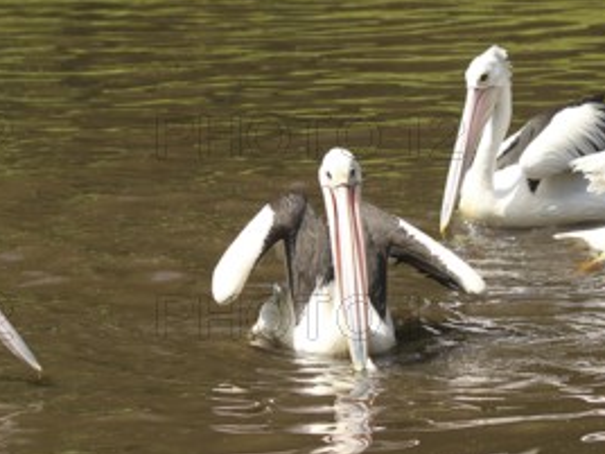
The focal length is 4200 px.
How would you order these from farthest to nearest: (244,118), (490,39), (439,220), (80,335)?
(490,39), (244,118), (439,220), (80,335)

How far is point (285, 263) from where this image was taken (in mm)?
16697

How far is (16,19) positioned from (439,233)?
46.3 ft

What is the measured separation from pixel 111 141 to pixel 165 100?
8.66 ft

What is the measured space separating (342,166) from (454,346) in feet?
2.64

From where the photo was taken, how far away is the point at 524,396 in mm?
13364

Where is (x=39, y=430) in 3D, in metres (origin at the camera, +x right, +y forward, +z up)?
(-0.81, 12.97, -0.63)

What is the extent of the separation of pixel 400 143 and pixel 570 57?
5504 millimetres

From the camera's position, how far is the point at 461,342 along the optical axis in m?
15.0

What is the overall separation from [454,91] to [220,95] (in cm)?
142

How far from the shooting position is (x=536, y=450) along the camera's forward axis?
1218 centimetres

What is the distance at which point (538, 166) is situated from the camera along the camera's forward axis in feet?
62.8

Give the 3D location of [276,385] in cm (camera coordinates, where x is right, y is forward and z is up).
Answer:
(-9, 1392, -52)

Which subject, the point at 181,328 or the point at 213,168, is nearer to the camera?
the point at 181,328

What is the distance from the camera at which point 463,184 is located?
63.8 feet

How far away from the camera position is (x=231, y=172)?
67.4 ft

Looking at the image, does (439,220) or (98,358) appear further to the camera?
(439,220)

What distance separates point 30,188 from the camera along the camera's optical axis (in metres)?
19.9

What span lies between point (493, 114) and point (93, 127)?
3.85 metres

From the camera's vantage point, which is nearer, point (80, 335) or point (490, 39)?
point (80, 335)

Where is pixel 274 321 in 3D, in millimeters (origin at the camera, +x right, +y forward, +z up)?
(-100, 14949, -338)

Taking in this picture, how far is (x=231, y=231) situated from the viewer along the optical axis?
18.1m

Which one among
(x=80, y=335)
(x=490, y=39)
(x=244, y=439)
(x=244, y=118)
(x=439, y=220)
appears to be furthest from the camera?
(x=490, y=39)
